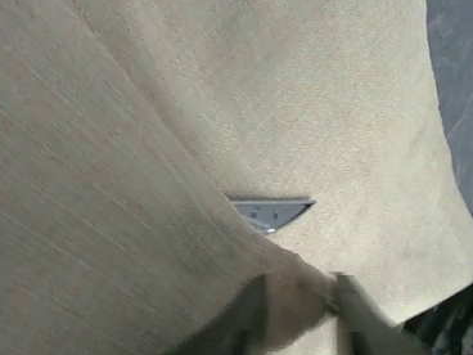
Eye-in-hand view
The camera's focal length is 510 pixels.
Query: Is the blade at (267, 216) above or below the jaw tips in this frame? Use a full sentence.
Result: In the frame, the blade at (267, 216) is above the jaw tips.
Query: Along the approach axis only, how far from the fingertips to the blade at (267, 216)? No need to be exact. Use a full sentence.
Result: For the fingertips to be even with the blade at (267, 216), the arm must advance 3 cm.
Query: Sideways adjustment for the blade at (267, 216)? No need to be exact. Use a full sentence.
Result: The horizontal offset in the image from the tool tip to the blade at (267, 216) is 1 cm to the left.
